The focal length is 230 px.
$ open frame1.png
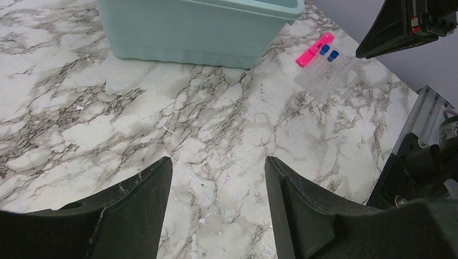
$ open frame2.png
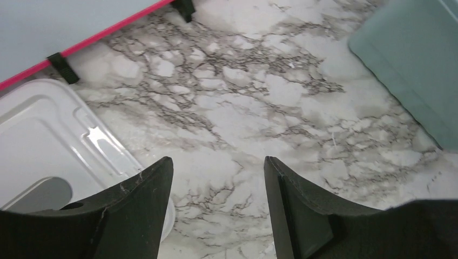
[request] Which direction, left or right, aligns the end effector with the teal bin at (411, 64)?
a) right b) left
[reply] a) right
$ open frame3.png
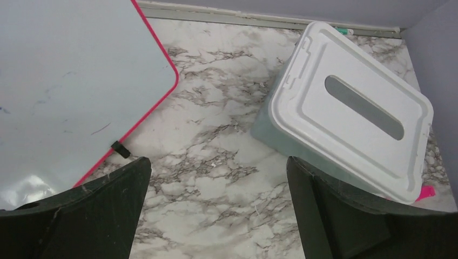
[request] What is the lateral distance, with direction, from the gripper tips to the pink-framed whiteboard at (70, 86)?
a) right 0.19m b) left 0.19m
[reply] b) left 0.19m
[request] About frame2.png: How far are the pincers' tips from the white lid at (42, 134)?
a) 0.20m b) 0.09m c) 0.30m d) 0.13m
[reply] a) 0.20m
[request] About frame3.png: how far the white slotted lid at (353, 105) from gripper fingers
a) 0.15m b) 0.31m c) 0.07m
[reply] b) 0.31m
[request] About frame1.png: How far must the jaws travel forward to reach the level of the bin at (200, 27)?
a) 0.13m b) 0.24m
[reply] b) 0.24m
